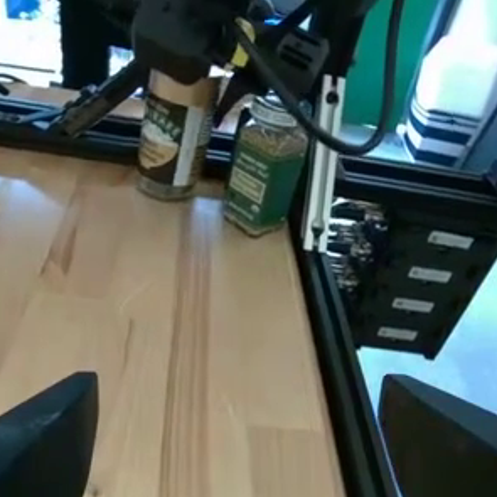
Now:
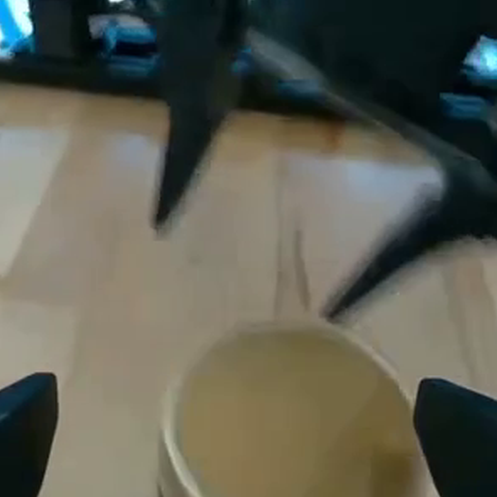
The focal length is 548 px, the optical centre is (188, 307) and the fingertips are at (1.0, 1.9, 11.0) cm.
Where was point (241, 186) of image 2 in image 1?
[41, 199]
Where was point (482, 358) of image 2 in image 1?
[187, 318]
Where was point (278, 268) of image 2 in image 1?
[51, 249]
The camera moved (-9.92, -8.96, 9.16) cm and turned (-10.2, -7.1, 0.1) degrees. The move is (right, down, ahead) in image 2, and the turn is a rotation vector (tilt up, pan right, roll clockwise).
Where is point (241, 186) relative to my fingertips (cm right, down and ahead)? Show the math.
Same point in image 1: (41, 199)
Lens distortion: small
With the camera's turn undone = (41, 199) rotated by (10.2, 7.1, -0.1) degrees = (106, 97)
Parallax in x = 106 − 241 = -135 px
Pixels from centre = 106 − 188 = -82 px
Depth = (focal length × move right − pixels from centre × move ahead) / parallax = (548 × (-9.92) − (-82) × 9.16) / (-135) = (-5436.16 − (-751.12)) / (-135) = -4685.04 / (-135) = 34.7 cm
Right of the camera = (x − centre x) × depth / focal length = (241 − 188) × 34.7 / 548 = 3.4 cm
Down from the camera = (y − centre y) × depth / focal length = (186 − 307) × 34.7 / 548 = -7.7 cm
Offset = (right, down, depth) − fingertips = (3.4, -7.7, 34.7) − (1.0, 1.9, 11.0) = (2.4, -9.6, 23.7) cm
Between the fingers? no
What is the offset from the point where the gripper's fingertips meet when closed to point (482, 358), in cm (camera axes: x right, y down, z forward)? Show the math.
Same point in image 1: (187, 318)
Lens distortion: small
With the camera's turn undone = (187, 318) rotated by (10.2, 7.1, -0.1) degrees = (256, 219)
Parallax in x = 256 − 482 = -226 px
Pixels from centre = 256 − 188 = 68 px
Depth = (focal length × move right − pixels from centre × move ahead) / parallax = (548 × (-9.92) − 68 × 9.16) / (-226) = (-5436.16 − 622.88) / (-226) = -6059.04 / (-226) = 26.8 cm
Right of the camera = (x − centre x) × depth / focal length = (482 − 188) × 26.8 / 548 = 14.4 cm
Down from the camera = (y − centre y) × depth / focal length = (358 − 307) × 26.8 / 548 = 2.5 cm
Offset = (right, down, depth) − fingertips = (14.4, 2.5, 26.8) − (1.0, 1.9, 11.0) = (13.4, 0.6, 15.8) cm
Between the fingers? no
